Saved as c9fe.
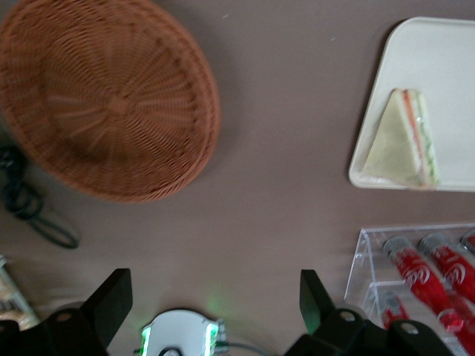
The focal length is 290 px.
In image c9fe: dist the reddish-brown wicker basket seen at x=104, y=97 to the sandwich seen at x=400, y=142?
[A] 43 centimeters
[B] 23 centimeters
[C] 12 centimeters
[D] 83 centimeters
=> A
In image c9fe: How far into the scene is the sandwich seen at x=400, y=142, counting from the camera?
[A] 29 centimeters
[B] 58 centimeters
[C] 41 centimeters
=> C
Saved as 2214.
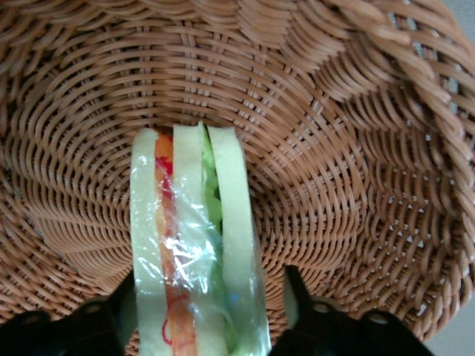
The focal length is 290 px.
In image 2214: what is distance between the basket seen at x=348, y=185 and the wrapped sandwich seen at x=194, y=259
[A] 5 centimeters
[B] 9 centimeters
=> B
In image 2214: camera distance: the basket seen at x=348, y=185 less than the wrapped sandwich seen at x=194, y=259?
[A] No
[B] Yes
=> A
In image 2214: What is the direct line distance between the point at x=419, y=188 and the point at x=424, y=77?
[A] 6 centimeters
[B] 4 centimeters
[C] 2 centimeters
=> A
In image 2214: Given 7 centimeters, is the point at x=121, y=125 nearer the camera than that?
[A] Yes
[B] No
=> B
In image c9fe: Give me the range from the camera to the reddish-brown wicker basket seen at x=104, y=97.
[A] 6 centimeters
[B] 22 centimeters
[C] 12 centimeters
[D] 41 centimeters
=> D
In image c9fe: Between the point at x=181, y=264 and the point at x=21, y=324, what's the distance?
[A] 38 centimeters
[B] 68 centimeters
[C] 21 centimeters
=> A
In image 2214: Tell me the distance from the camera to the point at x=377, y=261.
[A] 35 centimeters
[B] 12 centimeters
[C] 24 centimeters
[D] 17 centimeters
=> D
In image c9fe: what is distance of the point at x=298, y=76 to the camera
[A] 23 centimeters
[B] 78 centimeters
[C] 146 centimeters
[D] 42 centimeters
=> D
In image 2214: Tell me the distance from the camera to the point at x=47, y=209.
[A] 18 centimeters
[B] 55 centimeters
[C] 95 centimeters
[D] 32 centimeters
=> A
